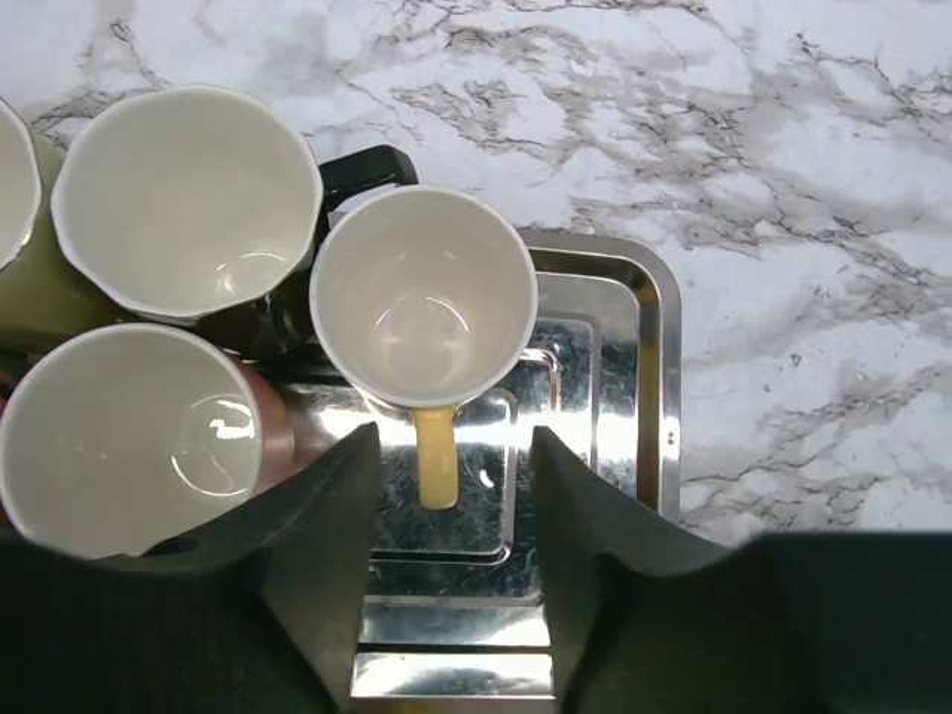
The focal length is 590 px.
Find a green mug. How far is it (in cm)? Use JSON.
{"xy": [51, 304], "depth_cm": 20.3}
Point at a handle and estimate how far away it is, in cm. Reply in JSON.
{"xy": [435, 423], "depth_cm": 20.6}
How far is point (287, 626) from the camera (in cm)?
7.8
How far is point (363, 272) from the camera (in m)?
0.227
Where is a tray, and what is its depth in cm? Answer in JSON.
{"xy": [454, 625], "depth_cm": 29.0}
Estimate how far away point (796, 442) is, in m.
0.326
